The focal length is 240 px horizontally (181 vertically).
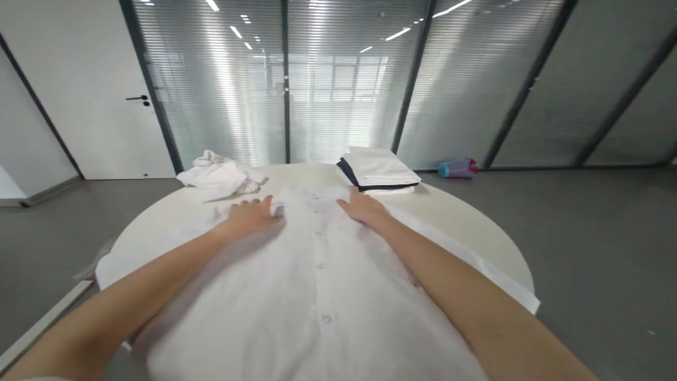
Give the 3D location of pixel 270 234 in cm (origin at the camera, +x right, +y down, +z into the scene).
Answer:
(-13.1, 11.1, 45.6)

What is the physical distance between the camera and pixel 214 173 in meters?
0.596

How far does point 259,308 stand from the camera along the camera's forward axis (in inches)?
12.31

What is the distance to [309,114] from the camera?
5.474 metres

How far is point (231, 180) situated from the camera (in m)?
0.598

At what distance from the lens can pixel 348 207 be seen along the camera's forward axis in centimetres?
52.7

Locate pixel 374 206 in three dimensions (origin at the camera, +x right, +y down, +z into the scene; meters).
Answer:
(0.068, 0.040, 0.494)

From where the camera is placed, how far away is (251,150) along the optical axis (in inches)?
209.29

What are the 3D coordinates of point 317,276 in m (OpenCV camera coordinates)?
(-0.034, 0.174, 0.383)

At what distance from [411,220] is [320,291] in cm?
28.4

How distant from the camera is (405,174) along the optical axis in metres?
0.674

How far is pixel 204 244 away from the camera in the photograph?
1.120 feet

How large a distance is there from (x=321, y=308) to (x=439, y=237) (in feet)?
0.913

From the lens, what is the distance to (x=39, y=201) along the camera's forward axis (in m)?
1.883
